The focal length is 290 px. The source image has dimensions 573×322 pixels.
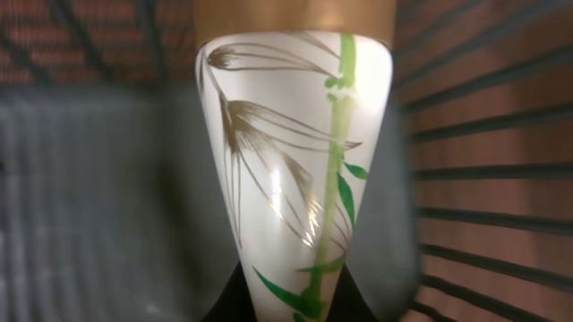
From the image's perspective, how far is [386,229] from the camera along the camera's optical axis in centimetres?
29.0

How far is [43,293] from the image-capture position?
7.95 inches

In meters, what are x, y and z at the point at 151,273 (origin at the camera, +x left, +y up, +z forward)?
(0.105, -0.086, 0.223)

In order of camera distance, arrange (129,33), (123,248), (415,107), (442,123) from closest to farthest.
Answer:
(129,33), (123,248), (442,123), (415,107)

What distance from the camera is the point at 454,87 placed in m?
0.23

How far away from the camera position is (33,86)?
20.2cm

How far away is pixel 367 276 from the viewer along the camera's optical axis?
0.28 meters

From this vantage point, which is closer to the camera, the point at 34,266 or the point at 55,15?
the point at 55,15

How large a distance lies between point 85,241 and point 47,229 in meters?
0.03

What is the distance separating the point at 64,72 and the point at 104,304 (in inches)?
6.56

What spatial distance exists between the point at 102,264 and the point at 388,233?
0.25 metres

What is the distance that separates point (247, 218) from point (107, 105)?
0.672 feet

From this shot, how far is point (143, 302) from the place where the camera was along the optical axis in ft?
0.72

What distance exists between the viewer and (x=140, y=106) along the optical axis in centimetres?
22.7

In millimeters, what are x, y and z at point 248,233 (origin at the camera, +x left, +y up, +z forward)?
(10, -17, 71)

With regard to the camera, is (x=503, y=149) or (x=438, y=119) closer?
(x=503, y=149)

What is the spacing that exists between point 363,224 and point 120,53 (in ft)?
0.81

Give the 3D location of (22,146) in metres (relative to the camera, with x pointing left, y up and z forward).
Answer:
(0.188, 0.011, 0.204)

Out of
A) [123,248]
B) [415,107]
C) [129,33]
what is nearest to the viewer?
[129,33]

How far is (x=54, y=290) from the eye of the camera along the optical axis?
20.4 centimetres

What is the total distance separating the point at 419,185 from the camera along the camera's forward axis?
0.28m
